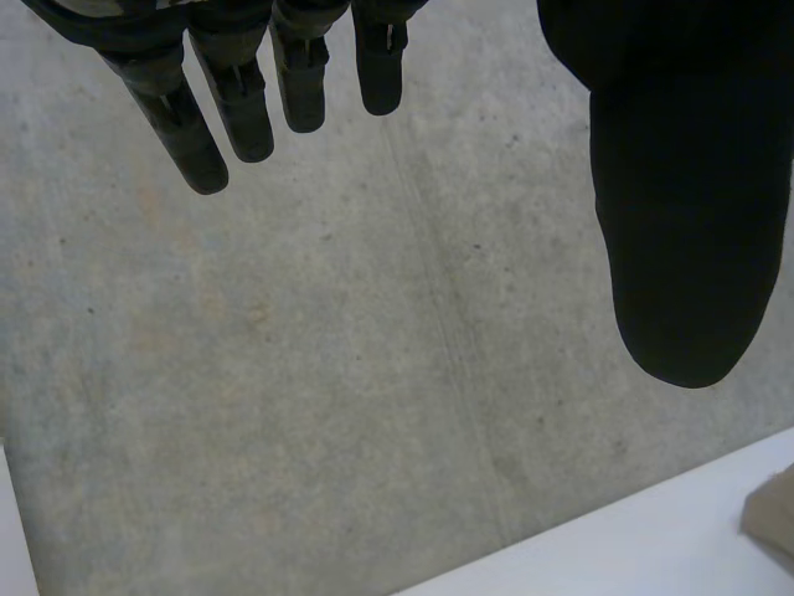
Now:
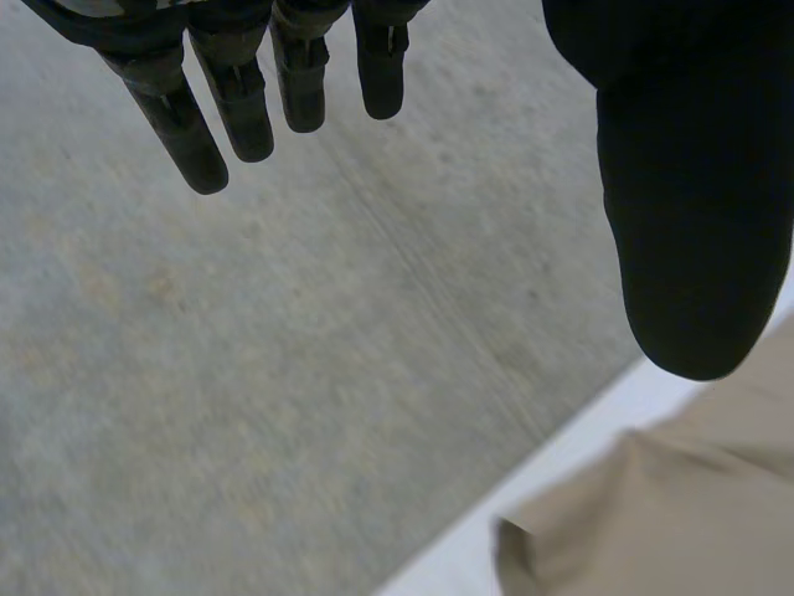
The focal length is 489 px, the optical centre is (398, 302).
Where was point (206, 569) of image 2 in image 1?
[214, 550]
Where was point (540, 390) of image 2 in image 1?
[519, 500]
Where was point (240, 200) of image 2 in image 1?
[340, 269]
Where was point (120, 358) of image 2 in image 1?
[208, 362]
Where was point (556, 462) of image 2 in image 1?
[512, 565]
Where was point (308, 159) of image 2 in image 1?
[403, 254]
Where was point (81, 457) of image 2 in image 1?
[153, 429]
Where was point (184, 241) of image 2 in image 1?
[287, 287]
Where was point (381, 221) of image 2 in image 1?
[442, 322]
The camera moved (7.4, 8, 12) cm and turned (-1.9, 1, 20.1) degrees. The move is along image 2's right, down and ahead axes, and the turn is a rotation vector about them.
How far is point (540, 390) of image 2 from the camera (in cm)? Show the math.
Same point in image 1: (519, 500)
Lens distortion: small
Corrected for the turn = (519, 500) rotated by (1.9, -1, -20.1) degrees = (566, 430)
Parallax in y = 430 - 390 = 40 px
Pixels from centre = 430 - 302 = 128 px
Depth = (focal length · move down - pixels from centre · move ahead) / parallax = (489 · 8 - 128 · 12) / 40 = (3912 - 1536) / 40 = 2376 / 40 = 59.4 cm
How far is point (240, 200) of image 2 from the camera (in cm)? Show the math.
Same point in image 1: (340, 269)
Lens distortion: small
Corrected for the turn = (340, 269) rotated by (1.9, -1, -20.1) degrees = (321, 276)
Parallax in x = 321 - 240 = 81 px
Pixels from centre = 321 - 398 = -77 px
Depth = (focal length · move right - pixels from centre · move ahead) / parallax = (489 · 7.4 - (-77) · 12) / 81 = (3618.6 - (-924)) / 81 = 4542.6 / 81 = 56.1 cm
